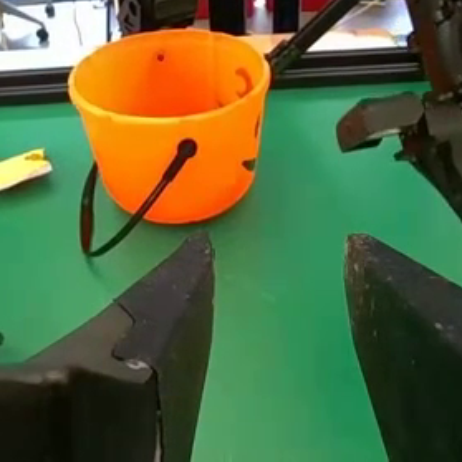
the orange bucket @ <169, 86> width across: 147 mm
